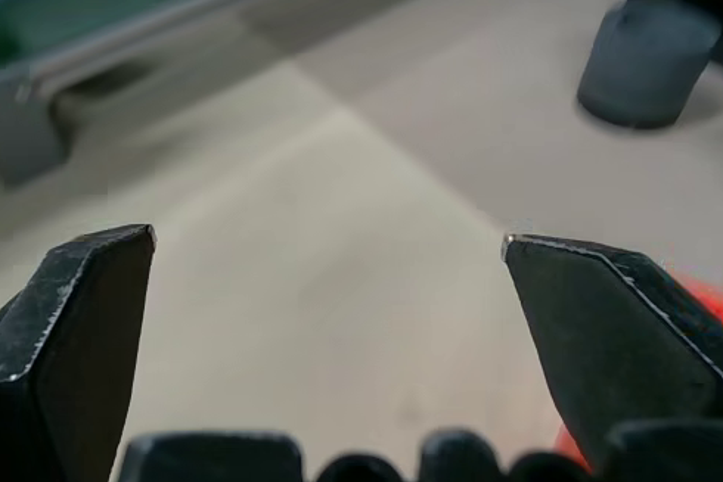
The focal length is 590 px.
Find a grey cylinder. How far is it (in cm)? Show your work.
Location: (652, 49)
Opposite edges: (594, 40), (694, 84)
Apparent span = √((694 − 594)² + (84 − 40)²) = 109 px
Real span ≈ 6.4 cm
Depth = focal length × real span ÷ apparent span = 590 × 6.4 ÷ 109 = 34.6 cm
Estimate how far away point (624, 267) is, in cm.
7.6
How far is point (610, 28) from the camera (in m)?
0.370
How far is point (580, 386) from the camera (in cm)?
8.2
